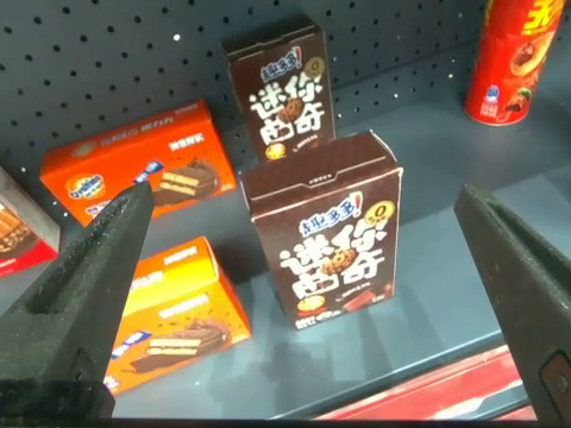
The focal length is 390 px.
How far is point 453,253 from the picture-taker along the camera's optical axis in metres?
0.352

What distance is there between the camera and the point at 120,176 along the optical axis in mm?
395

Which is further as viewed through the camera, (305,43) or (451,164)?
(451,164)

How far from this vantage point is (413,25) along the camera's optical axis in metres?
0.427

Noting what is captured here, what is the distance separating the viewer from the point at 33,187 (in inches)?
16.62

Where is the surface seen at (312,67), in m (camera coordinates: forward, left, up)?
(0.371, -0.025, 0.138)

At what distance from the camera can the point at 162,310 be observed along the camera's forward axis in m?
0.256

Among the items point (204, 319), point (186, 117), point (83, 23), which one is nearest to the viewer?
point (204, 319)

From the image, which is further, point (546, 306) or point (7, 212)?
point (7, 212)

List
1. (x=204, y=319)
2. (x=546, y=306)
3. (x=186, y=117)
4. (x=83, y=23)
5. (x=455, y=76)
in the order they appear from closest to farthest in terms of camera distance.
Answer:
(x=546, y=306)
(x=204, y=319)
(x=83, y=23)
(x=186, y=117)
(x=455, y=76)

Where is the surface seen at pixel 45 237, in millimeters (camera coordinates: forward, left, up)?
(420, 264, -26)

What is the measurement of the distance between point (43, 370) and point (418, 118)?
48.0cm

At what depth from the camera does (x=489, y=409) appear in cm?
31.7

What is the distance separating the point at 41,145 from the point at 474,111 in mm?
468

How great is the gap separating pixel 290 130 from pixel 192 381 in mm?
259

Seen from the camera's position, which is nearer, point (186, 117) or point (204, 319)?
point (204, 319)

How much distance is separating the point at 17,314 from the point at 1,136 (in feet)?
1.267

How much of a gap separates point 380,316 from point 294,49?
0.803ft

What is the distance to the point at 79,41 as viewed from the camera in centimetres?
33.5

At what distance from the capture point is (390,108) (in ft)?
1.621

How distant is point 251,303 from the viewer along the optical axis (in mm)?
352

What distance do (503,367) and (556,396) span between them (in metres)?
0.266

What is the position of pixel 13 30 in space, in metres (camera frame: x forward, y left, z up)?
(0.313, 0.222, 0.151)
